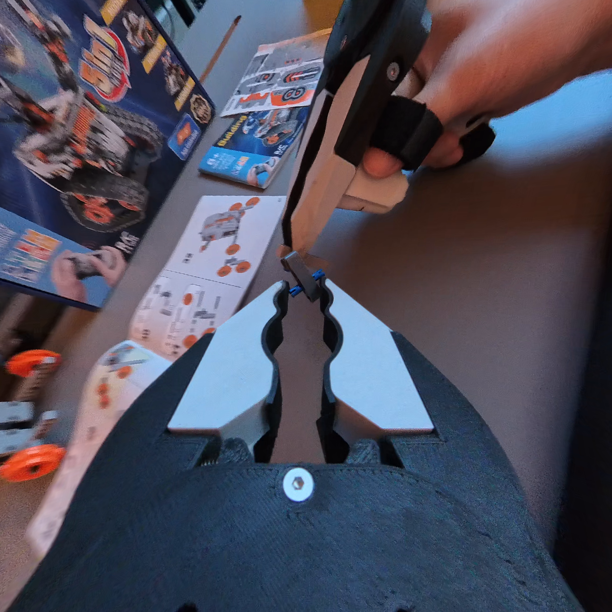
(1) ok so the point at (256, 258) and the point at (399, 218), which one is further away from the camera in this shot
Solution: The point at (256, 258)
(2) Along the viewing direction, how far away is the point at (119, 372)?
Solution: Approx. 0.234 metres
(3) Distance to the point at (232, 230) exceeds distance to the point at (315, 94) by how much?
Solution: Approx. 0.093 metres
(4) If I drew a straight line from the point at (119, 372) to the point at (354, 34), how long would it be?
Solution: Approx. 0.293 metres
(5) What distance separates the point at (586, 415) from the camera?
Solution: Approx. 0.115 metres
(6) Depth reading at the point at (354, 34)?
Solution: Approx. 0.122 metres
